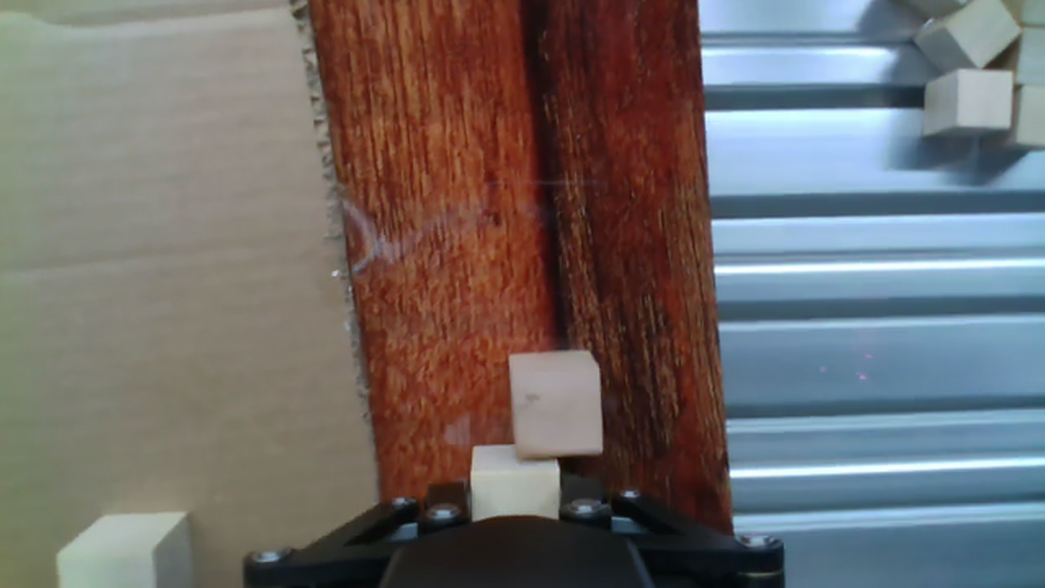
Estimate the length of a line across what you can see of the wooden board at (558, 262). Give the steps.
Actual size ≈ 13.1 cm
Endpoints: (353, 276), (708, 252)
Size in the image = √((708 − 353)² + (276 − 252)²) = 356 px
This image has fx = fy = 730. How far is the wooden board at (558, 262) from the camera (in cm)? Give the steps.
Distance from the camera = focal length × actual size / size in the image = 730 × 13.1 / 356 = 26.9 cm
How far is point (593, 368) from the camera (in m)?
0.247
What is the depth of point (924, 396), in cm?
28.6
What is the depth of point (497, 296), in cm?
27.1
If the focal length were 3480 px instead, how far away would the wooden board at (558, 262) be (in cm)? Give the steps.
Distance from the camera = focal length × actual size / size in the image = 3480 × 13.1 / 356 = 128.1 cm
